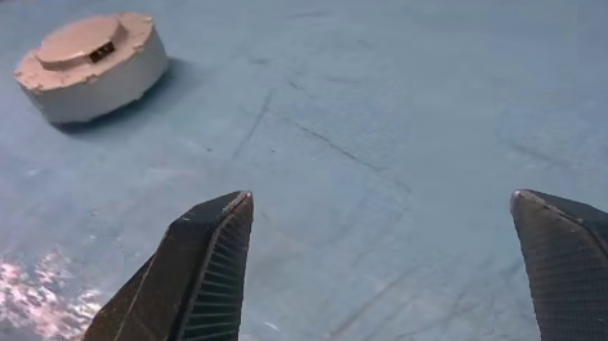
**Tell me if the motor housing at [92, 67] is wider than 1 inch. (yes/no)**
Yes

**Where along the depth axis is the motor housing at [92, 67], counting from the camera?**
0.309 meters

